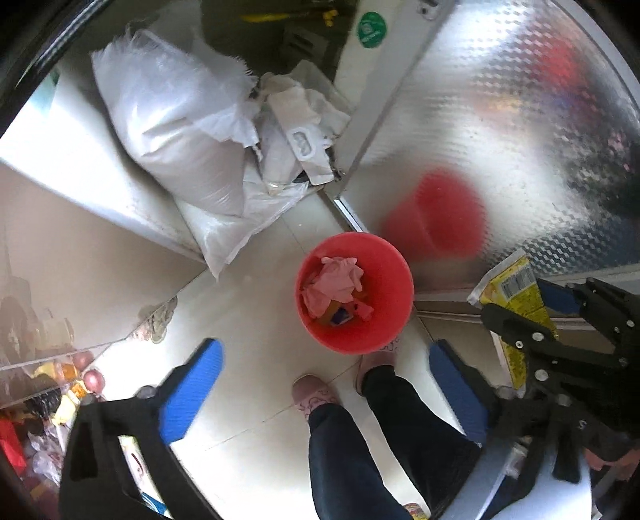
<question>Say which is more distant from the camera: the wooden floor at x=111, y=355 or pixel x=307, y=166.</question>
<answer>Not visible</answer>
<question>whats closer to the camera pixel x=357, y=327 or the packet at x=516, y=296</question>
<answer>packet at x=516, y=296</answer>
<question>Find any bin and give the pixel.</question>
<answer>x=354, y=294</answer>
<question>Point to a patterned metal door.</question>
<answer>x=500, y=120</answer>
